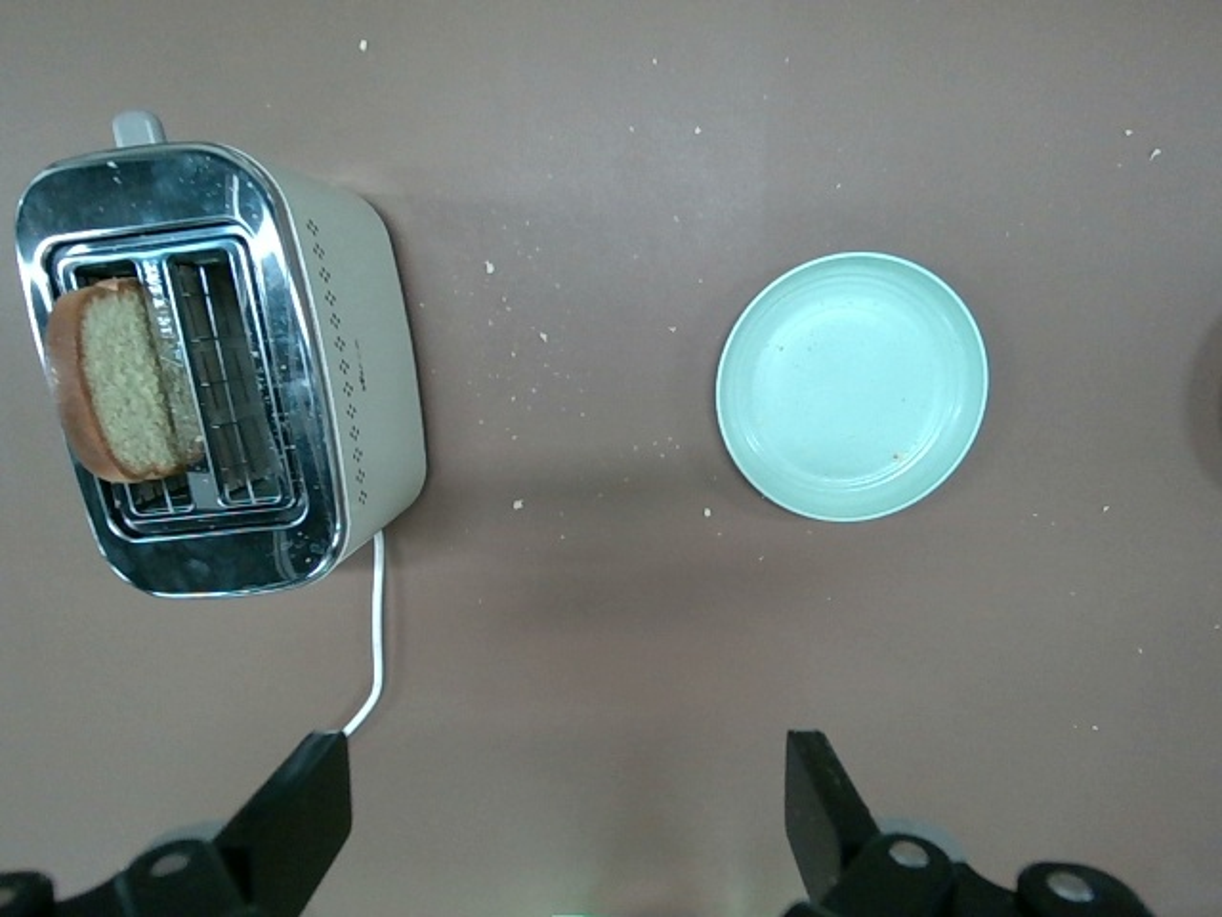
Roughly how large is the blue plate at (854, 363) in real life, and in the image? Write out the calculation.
Physical size ≈ 19.7 cm
Opposite edges: (716, 386), (986, 386)
Size in the image = 986 - 716 = 270 px
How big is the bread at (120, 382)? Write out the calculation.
Physical size ≈ 10.1 cm
Opposite edges: (97, 284), (143, 480)
Size in the image = sqrt((143 - 97)^2 + (480 - 284)^2) = 201 px
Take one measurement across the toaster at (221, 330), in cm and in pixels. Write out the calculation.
Physical size ≈ 24.2 cm
Opposite edges: (179, 144), (280, 589)
Size in the image = sqrt((280 - 179)^2 + (589 - 144)^2) = 456 px
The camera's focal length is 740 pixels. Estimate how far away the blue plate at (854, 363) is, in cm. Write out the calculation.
Depth = focal length * physical size / size in the image = 740 * 19.7 / 270 = 54.0 cm
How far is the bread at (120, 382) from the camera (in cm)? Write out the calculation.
Depth = focal length * physical size / size in the image = 740 * 10.1 / 201 = 37.2 cm
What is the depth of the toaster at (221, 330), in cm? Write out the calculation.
Depth = focal length * physical size / size in the image = 740 * 24.2 / 456 = 39.3 cm
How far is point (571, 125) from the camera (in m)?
0.532
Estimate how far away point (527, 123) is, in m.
0.533
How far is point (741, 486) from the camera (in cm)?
58.3
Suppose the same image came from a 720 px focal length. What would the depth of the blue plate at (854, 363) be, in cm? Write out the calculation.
Depth = focal length * physical size / size in the image = 720 * 19.7 / 270 = 52.5 cm
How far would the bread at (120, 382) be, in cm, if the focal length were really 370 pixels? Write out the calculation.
Depth = focal length * physical size / size in the image = 370 * 10.1 / 201 = 18.6 cm
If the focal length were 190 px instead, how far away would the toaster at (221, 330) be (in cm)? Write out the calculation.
Depth = focal length * physical size / size in the image = 190 * 24.2 / 456 = 10.1 cm
